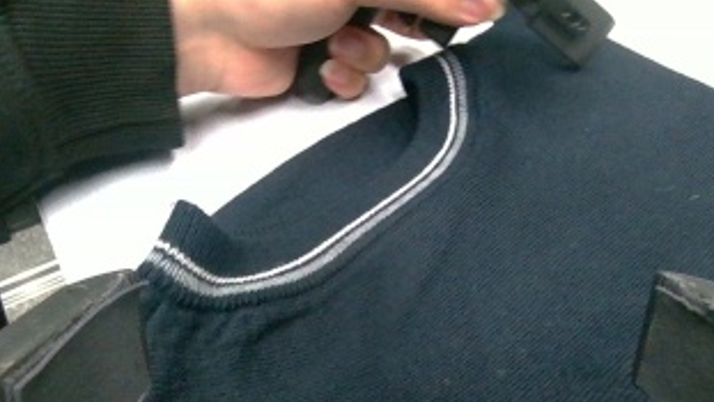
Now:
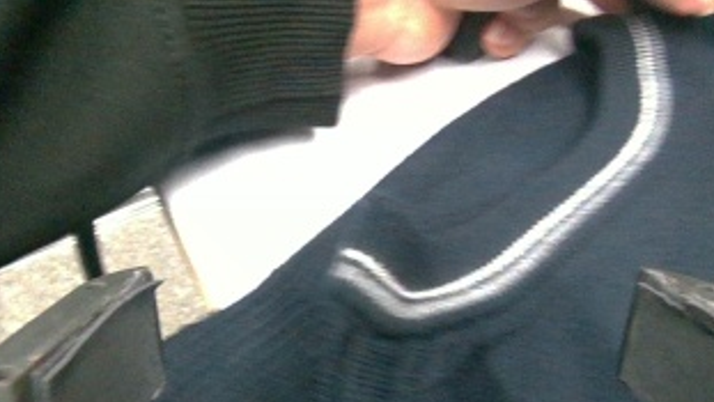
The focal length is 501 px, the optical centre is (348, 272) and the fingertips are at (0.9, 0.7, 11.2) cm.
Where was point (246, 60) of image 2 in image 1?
[88, 91]
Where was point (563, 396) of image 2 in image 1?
[343, 356]
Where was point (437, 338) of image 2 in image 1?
[236, 312]
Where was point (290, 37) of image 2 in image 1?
[126, 74]
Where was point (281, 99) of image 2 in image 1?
[127, 124]
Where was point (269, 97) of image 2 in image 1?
[116, 122]
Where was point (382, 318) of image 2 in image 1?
[185, 294]
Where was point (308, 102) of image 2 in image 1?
[152, 125]
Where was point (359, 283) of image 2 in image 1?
[164, 266]
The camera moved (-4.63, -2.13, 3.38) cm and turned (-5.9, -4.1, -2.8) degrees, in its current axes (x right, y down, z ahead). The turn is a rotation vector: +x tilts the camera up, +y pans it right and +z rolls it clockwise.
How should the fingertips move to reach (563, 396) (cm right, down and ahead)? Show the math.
In image 1: (343, 356)
Lens distortion: small
With the camera's turn undone = (343, 356) rotated by (5.9, 4.1, 2.8) degrees = (376, 304)
Shift in x = 376 − 563 = -187 px
Pixels from centre = 376 − 348 = 28 px
Depth = (focal length × move right − pixels from centre × move ahead) / shift = (501 × (-4.63) − 28 × 3.38) / (-187) = (-2319.63 − 94.64) / (-187) = -2414.27 / (-187) = 12.9 cm
Right of the camera = (x − centre x) × depth / focal length = (563 − 348) × 12.9 / 501 = 5.5 cm
Down from the camera = (y − centre y) × depth / focal length = (396 − 272) × 12.9 / 501 = 3.2 cm
From the fingertips = (right, down, depth) − fingertips = (5.5, 3.2, 12.9) − (0.9, 0.7, 11.2) = (4.6, 2.5, 1.7) cm
Between the fingers? no
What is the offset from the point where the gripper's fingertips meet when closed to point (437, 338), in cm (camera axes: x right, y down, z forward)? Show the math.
In image 1: (236, 312)
Lens distortion: small
With the camera's turn undone = (236, 312) rotated by (5.9, 4.1, 2.8) degrees = (273, 256)
Shift in x = 273 − 437 = -164 px
Pixels from centre = 273 − 348 = -75 px
Depth = (focal length × move right − pixels from centre × move ahead) / shift = (501 × (-4.63) − (-75) × 3.38) / (-164) = (-2319.63 − (-253.5)) / (-164) = -2066.13 / (-164) = 12.6 cm
Right of the camera = (x − centre x) × depth / focal length = (437 − 348) × 12.6 / 501 = 2.2 cm
Down from the camera = (y − centre y) × depth / focal length = (338 − 272) × 12.6 / 501 = 1.7 cm
From the fingertips = (right, down, depth) − fingertips = (2.2, 1.7, 12.6) − (0.9, 0.7, 11.2) = (1.3, 1.0, 1.4) cm
Between the fingers? maybe
